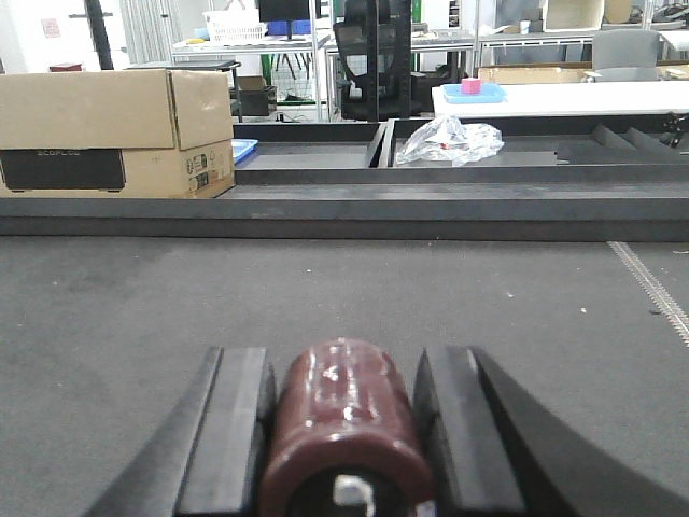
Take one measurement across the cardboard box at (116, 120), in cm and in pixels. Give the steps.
Actual span ≈ 21.3 cm
Edge pixels: (116, 72), (116, 196)
Span in the image = 196 - 72 = 124 px
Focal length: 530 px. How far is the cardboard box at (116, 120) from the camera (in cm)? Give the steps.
Depth = focal length × actual span / span in the image = 530 × 21.3 / 124 = 91.0 cm
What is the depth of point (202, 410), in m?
0.091
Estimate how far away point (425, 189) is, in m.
1.069
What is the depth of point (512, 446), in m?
0.081
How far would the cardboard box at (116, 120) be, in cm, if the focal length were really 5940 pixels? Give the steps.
Depth = focal length × actual span / span in the image = 5940 × 21.3 / 124 = 1020.3 cm
